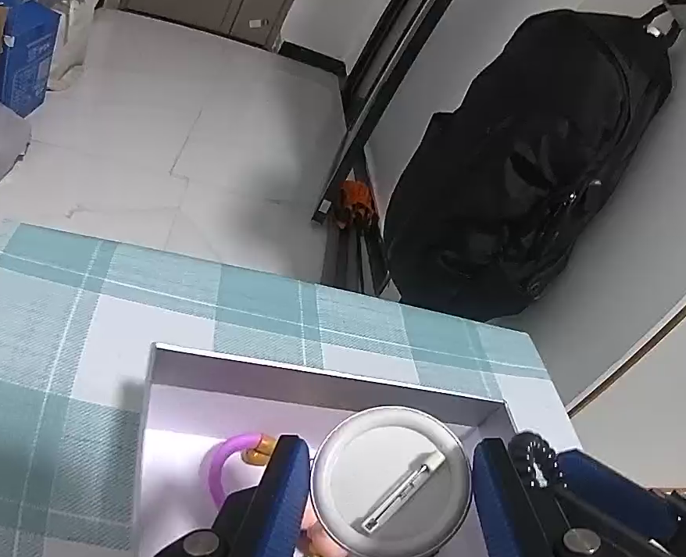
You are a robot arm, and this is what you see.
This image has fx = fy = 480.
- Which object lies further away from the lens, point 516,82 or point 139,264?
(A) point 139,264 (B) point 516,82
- (B)
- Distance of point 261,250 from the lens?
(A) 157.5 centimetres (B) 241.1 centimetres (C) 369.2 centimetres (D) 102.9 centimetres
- (D)
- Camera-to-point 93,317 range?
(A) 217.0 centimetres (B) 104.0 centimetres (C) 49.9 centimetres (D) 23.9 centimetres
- (D)
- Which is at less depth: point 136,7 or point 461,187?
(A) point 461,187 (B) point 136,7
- (A)
